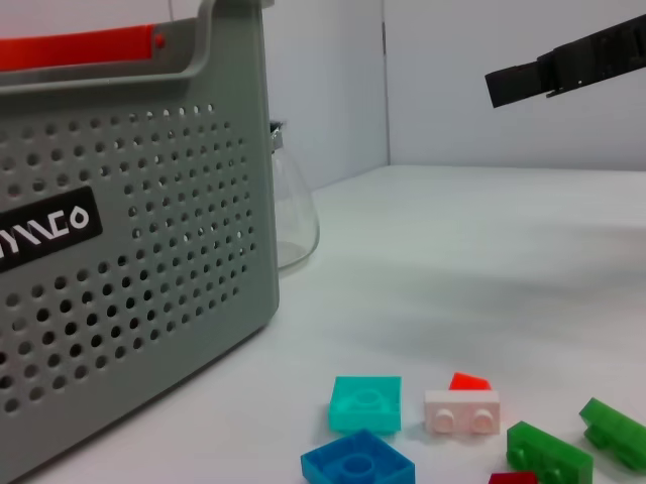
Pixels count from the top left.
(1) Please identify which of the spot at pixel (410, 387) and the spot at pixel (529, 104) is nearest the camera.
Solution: It looks like the spot at pixel (410, 387) is nearer.
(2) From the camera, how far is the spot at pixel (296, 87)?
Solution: Its depth is about 755mm.
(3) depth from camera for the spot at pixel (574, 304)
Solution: It's roughly 389mm from the lens.
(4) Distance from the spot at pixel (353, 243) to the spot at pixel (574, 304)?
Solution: 216mm or so.
